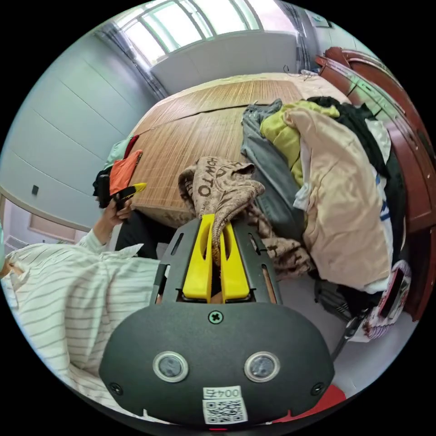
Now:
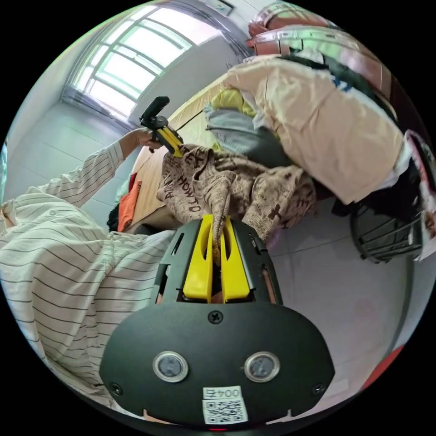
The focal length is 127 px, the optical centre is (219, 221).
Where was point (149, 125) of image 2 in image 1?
moved
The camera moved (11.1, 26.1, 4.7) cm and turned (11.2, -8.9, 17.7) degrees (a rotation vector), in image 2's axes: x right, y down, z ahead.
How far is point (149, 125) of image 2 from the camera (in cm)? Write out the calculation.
In image 1: it moved, so can't triangulate
Depth by eye ≈ 25.4 cm
